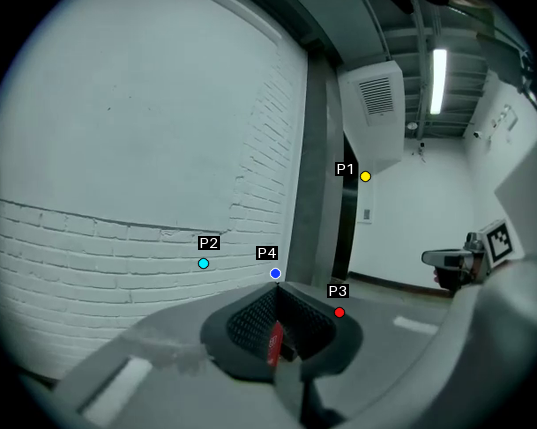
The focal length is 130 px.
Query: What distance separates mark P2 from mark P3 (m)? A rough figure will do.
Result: about 0.58 meters
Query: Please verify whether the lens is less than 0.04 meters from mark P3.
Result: no
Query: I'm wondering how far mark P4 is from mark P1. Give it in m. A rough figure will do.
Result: about 2.80 meters
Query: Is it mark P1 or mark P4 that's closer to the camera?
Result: mark P4
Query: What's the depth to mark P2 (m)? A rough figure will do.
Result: about 0.52 meters
